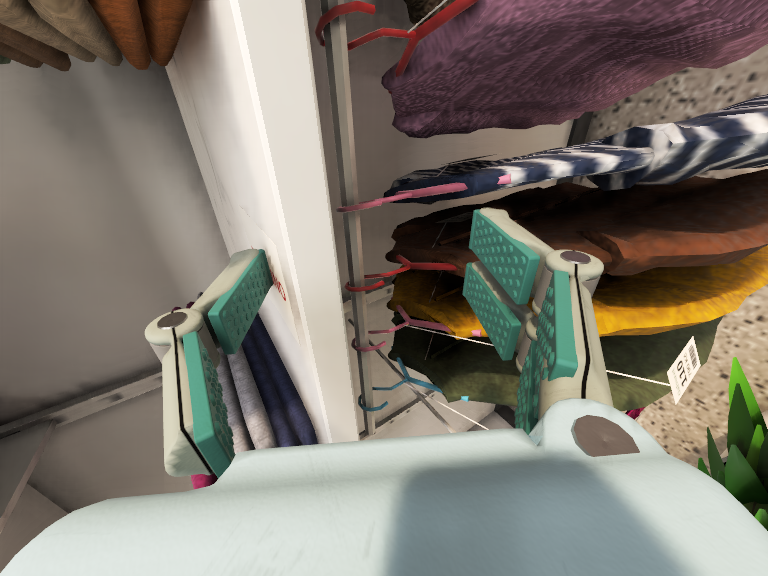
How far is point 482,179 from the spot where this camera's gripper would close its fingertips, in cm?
9.9

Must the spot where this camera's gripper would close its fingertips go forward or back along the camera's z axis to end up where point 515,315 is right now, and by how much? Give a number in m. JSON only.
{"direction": "back", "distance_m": 0.020}

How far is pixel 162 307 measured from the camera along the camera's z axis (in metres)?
0.386

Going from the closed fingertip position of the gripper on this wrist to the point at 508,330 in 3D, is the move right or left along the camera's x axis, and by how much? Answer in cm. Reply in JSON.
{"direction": "right", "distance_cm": 5.0}

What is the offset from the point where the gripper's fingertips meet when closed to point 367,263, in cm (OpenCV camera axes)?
(-2.4, -3.8, 41.4)

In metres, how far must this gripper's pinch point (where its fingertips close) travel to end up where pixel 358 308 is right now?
0.105

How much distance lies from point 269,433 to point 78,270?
1.064ft

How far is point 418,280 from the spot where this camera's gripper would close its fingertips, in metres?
0.245

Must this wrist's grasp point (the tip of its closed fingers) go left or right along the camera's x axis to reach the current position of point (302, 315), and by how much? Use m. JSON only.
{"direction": "left", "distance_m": 0.026}

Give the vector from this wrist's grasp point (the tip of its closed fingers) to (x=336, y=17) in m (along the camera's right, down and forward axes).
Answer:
(-0.017, -0.121, 0.010)

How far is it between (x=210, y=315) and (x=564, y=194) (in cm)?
48.7

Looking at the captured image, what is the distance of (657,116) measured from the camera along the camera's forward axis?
2.057ft

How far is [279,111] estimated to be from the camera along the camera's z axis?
0.263 feet

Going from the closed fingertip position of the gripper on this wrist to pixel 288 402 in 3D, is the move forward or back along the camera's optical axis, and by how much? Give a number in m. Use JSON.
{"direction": "forward", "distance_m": 0.067}

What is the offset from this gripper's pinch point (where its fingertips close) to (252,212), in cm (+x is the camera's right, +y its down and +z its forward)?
(-5.2, -2.6, 0.1)

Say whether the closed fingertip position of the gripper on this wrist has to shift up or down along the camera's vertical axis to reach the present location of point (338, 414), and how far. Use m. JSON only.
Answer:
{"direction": "down", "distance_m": 0.072}

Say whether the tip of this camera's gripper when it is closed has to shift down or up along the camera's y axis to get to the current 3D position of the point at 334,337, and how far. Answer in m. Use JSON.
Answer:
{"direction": "down", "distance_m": 0.029}

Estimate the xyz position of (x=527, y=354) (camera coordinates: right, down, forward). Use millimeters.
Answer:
(48, 22, 99)

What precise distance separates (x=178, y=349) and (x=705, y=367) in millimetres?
1027

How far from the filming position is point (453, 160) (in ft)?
1.811
